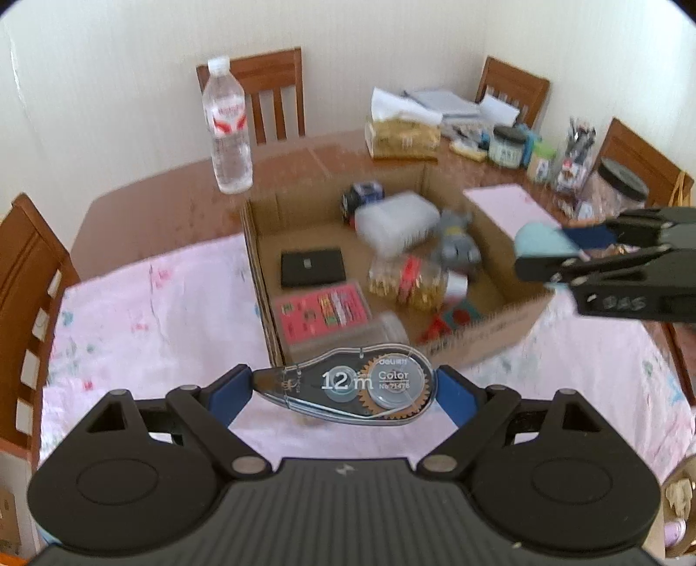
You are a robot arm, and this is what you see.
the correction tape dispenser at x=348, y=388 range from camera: 5.3 inches
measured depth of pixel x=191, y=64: 33.2 inches
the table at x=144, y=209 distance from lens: 18.4 inches
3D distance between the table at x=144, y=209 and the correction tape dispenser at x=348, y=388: 20.2 inches
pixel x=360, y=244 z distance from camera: 14.9 inches
